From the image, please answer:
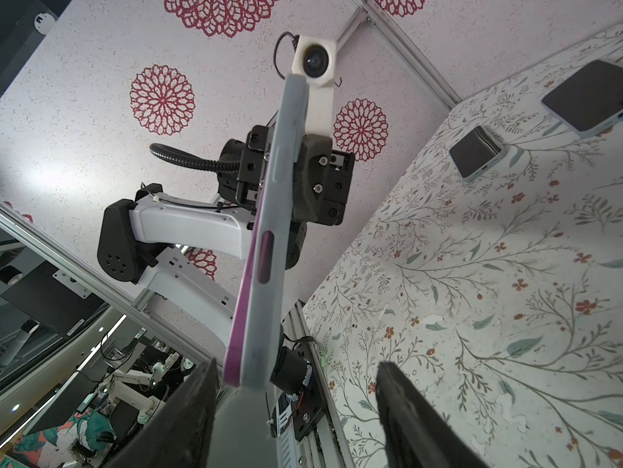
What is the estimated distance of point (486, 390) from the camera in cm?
25.7

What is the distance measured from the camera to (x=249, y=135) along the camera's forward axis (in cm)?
22.8

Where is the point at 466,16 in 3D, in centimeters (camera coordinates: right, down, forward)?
(35.4, -46.6, 60.6)

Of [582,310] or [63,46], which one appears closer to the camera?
[582,310]

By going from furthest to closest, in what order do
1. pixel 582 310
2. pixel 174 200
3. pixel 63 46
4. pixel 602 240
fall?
pixel 63 46
pixel 174 200
pixel 602 240
pixel 582 310

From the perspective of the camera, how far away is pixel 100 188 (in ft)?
2.223

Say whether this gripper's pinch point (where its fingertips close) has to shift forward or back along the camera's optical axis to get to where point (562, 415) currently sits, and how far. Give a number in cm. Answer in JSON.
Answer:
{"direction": "forward", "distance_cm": 11.2}

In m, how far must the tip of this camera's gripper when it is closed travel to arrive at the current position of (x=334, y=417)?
0.359

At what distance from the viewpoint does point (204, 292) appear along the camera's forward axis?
42.3 cm

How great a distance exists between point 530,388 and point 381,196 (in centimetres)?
63.8

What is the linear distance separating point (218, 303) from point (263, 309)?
36.1cm

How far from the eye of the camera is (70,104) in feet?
2.108

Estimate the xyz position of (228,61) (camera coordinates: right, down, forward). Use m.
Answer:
(-0.231, -0.445, 0.700)

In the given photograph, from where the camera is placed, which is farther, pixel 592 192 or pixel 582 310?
pixel 592 192

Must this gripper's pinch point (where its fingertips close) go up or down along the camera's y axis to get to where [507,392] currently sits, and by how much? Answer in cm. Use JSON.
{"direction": "down", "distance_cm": 8.3}

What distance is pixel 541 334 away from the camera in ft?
0.820

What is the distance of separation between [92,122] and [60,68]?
143 mm

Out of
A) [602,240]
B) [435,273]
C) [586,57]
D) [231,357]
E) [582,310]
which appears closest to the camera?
[231,357]

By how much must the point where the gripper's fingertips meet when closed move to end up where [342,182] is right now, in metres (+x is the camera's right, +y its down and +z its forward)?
(0.034, -0.092, 0.144)

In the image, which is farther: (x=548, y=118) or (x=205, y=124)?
(x=205, y=124)

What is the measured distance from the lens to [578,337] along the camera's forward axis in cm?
22.8

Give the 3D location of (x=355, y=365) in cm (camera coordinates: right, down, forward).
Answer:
(6.9, 19.4, 42.4)

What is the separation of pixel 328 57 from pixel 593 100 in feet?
1.252

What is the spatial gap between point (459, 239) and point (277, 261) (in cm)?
38.2

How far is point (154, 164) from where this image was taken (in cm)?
69.5

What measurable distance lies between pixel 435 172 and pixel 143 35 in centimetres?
81.1

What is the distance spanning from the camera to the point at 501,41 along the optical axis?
1.961ft
